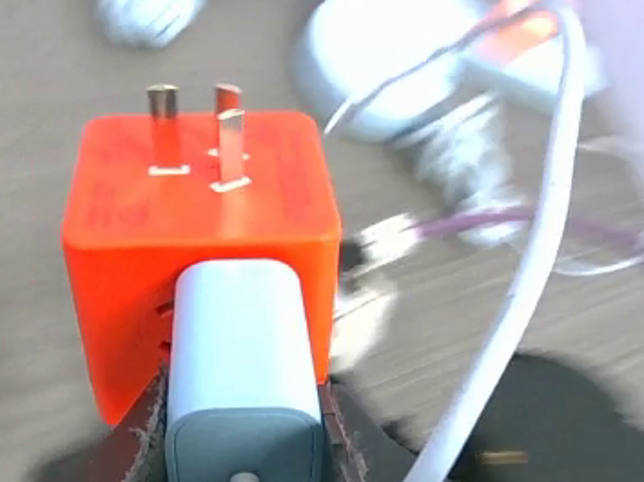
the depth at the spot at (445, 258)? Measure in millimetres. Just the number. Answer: 493
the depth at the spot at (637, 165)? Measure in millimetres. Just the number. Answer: 677
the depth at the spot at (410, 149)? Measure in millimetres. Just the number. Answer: 501
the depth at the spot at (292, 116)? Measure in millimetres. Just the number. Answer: 190
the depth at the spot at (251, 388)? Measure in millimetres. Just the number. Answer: 117
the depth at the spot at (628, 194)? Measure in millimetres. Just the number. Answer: 646
